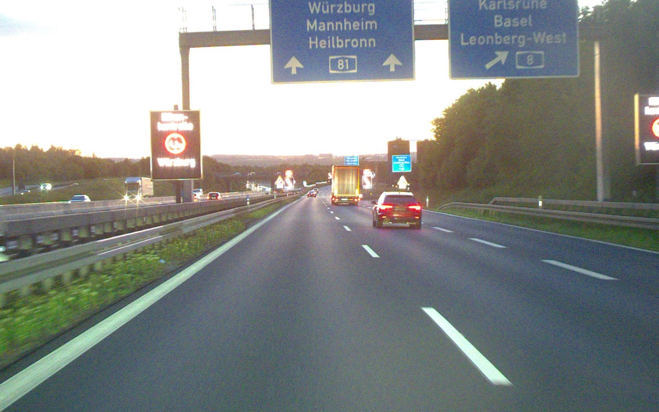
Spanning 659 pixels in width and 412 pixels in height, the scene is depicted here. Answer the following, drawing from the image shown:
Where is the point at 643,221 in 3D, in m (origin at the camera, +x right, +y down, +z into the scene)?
(9.43, 0.47, 36.72)

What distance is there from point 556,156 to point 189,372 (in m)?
68.9

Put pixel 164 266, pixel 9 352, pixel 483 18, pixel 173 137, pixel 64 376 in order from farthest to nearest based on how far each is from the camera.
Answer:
pixel 483 18, pixel 173 137, pixel 164 266, pixel 9 352, pixel 64 376

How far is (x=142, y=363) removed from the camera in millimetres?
10764

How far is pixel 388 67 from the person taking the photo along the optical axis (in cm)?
4644

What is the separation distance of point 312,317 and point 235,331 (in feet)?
5.90

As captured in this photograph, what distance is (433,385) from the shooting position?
9612mm

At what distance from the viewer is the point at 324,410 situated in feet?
27.9

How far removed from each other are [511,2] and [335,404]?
129ft

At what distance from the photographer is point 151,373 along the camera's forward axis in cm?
1010

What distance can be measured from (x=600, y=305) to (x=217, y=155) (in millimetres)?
27380

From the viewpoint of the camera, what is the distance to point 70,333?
13149 mm

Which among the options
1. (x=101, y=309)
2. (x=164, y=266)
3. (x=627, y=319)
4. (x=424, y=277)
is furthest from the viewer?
(x=164, y=266)

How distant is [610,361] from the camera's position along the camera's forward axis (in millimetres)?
11189

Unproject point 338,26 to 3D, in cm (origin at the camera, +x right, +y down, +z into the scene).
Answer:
(32, -677, 4647)

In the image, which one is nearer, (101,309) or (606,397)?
(606,397)

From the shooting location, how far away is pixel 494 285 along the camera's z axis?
1966 cm

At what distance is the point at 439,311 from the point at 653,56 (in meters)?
36.3

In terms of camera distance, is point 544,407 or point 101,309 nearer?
point 544,407

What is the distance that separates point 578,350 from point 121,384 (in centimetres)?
469

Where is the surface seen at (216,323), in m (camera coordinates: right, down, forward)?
(-1.30, 1.35, 14.14)

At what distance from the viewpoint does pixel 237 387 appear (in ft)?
31.3
